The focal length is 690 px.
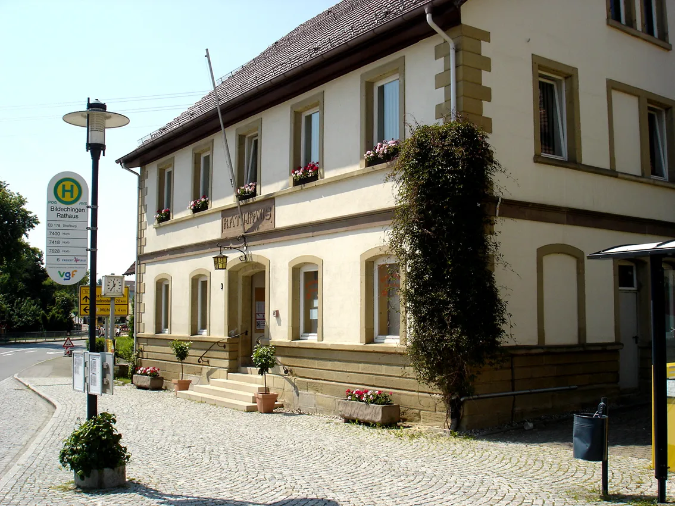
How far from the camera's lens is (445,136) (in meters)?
10.1

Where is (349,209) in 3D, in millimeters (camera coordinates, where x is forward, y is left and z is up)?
(12352, -217, 768)

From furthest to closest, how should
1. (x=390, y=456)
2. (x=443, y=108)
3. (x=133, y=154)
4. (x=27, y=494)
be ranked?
1. (x=133, y=154)
2. (x=443, y=108)
3. (x=390, y=456)
4. (x=27, y=494)

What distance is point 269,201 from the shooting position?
14719mm

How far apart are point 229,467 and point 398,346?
3885 millimetres

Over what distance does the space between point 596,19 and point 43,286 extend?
7651cm

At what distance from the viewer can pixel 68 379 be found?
22.1 m

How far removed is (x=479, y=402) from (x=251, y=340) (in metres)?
7.31

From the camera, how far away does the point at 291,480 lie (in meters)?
7.41

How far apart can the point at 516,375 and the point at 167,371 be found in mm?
11016

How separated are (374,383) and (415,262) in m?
2.56

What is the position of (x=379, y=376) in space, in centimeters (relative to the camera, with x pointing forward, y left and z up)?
(1153, -70, -205)

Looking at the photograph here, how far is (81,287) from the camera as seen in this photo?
1623 cm

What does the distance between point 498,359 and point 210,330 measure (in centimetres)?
845

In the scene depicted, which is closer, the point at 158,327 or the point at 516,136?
the point at 516,136

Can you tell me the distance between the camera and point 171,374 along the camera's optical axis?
18578mm

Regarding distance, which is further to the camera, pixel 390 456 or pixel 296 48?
pixel 296 48

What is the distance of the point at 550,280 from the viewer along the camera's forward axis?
11.5m

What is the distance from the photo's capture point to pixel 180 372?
18047 millimetres

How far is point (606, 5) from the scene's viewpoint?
13.2m

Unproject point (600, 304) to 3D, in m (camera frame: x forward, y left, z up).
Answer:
(12.30, -4.67, -0.91)

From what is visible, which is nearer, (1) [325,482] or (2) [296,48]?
(1) [325,482]

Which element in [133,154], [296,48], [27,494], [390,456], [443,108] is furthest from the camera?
[133,154]
